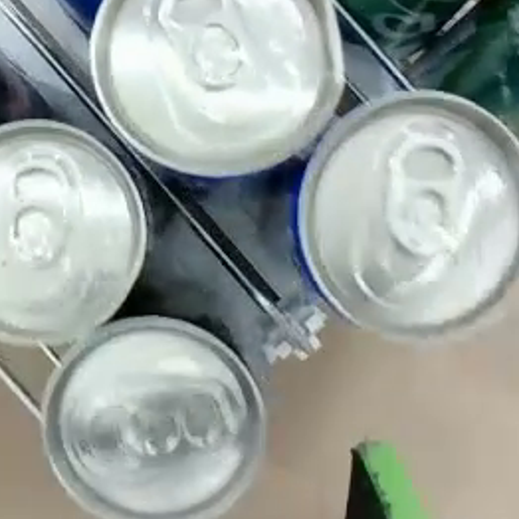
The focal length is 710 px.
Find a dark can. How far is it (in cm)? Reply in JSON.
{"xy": [155, 422], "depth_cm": 16.2}
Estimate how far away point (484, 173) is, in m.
0.137
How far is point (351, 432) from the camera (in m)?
0.281
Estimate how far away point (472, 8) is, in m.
0.186
